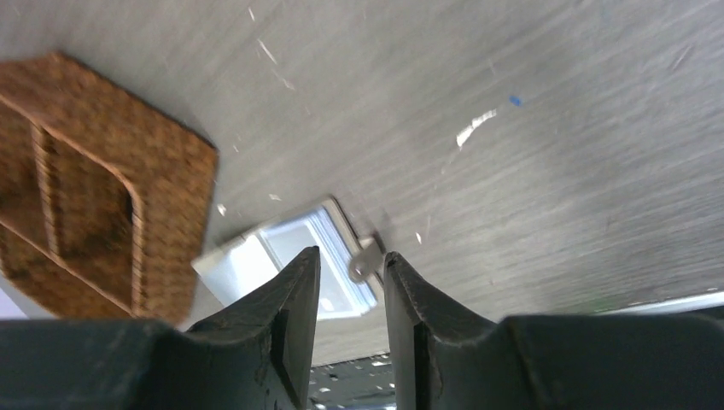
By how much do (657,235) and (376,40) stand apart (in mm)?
202

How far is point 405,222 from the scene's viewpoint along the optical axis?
275 mm

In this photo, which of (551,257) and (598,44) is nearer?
(598,44)

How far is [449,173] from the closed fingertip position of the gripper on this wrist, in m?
0.12

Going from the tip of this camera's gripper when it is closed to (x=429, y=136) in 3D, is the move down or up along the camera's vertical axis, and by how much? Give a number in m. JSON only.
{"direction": "up", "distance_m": 0.066}

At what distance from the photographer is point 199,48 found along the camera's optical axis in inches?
10.81

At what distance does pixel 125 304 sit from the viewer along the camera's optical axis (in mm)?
344

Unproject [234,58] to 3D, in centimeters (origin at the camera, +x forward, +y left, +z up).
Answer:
(26.7, 9.0, 11.0)

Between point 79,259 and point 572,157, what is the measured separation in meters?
0.43

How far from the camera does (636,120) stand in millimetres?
193

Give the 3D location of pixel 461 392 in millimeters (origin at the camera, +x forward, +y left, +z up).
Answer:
(50, -14, -25)

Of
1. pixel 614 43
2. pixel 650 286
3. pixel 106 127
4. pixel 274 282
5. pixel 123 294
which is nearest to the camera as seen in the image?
pixel 274 282

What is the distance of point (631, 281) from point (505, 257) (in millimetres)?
76

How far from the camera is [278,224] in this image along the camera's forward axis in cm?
31.6

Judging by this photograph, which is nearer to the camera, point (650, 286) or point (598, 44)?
point (598, 44)

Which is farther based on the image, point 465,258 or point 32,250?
point 32,250

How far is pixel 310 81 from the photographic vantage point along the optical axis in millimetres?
253

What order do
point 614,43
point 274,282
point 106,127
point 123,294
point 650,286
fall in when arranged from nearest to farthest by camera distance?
point 274,282 → point 614,43 → point 650,286 → point 106,127 → point 123,294

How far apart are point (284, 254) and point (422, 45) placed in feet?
0.65

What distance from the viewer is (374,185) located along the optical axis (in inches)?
10.65

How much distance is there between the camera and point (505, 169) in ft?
0.76

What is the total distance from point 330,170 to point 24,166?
33.1 centimetres

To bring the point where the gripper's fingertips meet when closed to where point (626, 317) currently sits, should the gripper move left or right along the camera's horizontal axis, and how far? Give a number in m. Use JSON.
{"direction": "right", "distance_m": 0.028}

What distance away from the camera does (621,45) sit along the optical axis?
18.2 cm

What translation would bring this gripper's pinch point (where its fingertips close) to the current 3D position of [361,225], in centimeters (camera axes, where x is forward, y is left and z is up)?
(14.1, -0.6, 0.6)

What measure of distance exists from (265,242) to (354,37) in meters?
0.18

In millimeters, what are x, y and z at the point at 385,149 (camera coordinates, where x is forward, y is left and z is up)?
(255, -19, 42)
